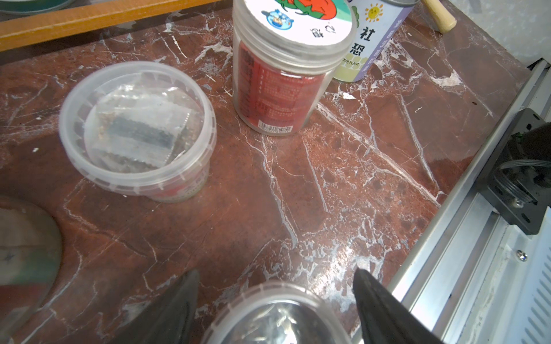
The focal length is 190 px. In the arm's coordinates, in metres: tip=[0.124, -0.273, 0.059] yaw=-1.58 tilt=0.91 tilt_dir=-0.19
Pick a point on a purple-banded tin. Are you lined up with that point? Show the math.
Purple-banded tin: at (379, 16)
Going straight down, the gripper lands at: (274, 280)
Error right in the picture ≈ 0.092 m
Error up in the picture ≈ 0.195 m
Picture right, in the arm's axes = (cos(yaw), sin(yaw)) = (cos(-1.58), sin(-1.58)) = (-0.009, -1.000)
Picture up, in the arm's axes = (-sin(yaw), cos(yaw)) = (1.000, -0.009)
Move = error right · picture right + error up · picture up = 0.092 · (-0.009, -1.000) + 0.195 · (1.000, -0.009) = (0.194, -0.094) m
New position = tip + move = (0.124, -0.273) + (0.194, -0.094) = (0.318, -0.367) m
Distance to move = √(0.194² + (-0.094)²) = 0.216 m
Lined up (within 0.02 m)? 0.216 ≥ 0.02, so no
